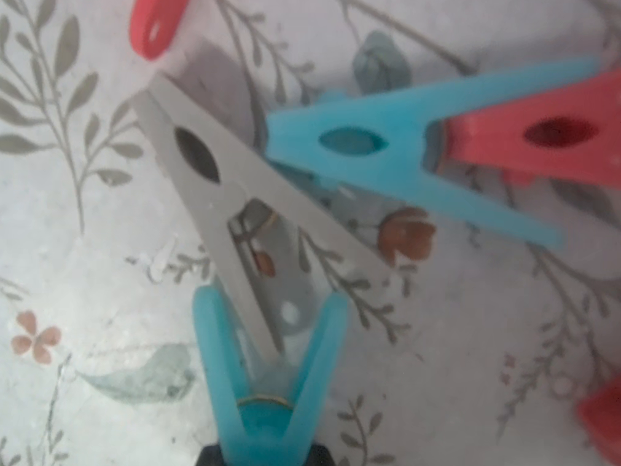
Depth estimate for the point at x=605, y=349, please. Measure in meters. 0.094
How far into the scene is the point at x=330, y=42, counting from the camera? Measure in meters. 0.082
Please tell me the depth of the point at x=167, y=444 as seen from the camera. Measure in meters. 0.097
